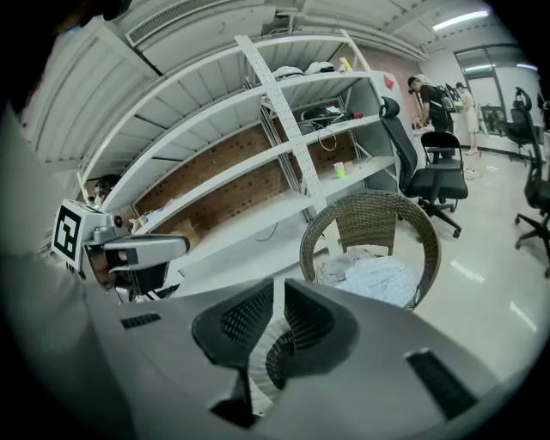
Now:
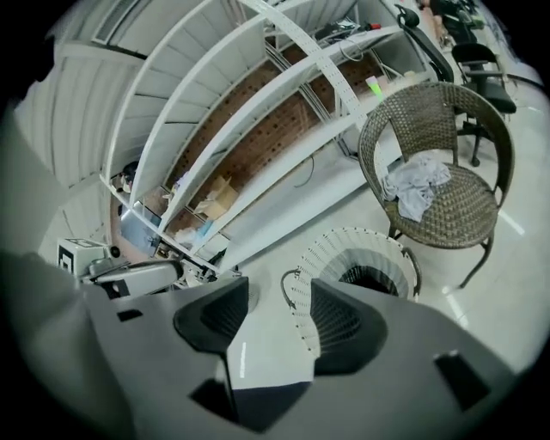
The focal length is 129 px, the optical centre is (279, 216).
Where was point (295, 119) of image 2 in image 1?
[268, 182]
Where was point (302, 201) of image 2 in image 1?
[260, 258]
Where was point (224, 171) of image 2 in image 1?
[193, 212]
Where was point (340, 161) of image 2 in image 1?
[301, 226]
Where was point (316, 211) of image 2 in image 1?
[269, 272]
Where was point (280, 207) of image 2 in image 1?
[239, 258]
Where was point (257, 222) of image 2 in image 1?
[215, 267]
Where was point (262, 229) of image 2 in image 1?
[218, 277]
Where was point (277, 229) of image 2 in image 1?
[231, 280]
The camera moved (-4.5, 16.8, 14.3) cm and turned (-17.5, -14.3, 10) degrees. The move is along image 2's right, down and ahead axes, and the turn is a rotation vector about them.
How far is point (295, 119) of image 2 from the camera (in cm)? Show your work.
Match in image 1: (268, 182)
Lens distortion: too large to triangulate
Depth ≈ 114.2 cm
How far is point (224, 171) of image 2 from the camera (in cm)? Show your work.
Match in image 1: (193, 212)
Lens distortion: too large to triangulate
Depth ≈ 141.4 cm
